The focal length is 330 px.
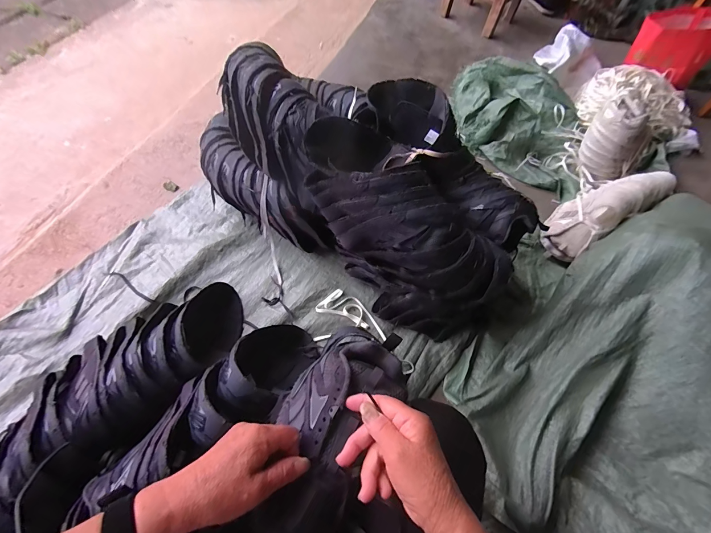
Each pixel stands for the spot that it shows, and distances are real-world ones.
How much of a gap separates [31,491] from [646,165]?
6.262ft

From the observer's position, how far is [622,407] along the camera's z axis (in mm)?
716

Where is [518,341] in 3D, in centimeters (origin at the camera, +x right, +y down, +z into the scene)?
(40.4, 18.7, 81.7)

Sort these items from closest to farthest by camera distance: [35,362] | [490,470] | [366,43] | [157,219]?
1. [490,470]
2. [35,362]
3. [157,219]
4. [366,43]

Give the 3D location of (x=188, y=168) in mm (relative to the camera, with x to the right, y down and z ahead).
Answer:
(-544, -321, 1075)

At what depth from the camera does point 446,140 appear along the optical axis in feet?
2.221

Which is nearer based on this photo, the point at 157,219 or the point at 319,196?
the point at 319,196

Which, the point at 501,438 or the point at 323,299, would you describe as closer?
the point at 501,438

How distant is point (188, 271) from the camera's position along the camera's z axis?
84.7 centimetres

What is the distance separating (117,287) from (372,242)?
675 mm

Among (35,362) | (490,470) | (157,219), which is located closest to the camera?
(490,470)

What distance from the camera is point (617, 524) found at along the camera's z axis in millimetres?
586

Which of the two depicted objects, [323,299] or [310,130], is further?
[323,299]

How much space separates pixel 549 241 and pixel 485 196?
1.341ft

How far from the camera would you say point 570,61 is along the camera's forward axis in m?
1.444

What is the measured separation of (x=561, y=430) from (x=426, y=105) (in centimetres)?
73.6

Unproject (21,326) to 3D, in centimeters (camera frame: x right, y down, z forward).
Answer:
(-76.9, 13.9, 75.9)

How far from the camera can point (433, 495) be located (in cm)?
26.7

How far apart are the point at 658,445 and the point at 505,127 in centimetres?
97.8

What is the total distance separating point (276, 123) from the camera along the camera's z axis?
0.672 metres

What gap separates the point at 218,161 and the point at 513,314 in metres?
0.863

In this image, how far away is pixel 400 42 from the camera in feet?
5.292

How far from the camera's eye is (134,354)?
2.073 ft
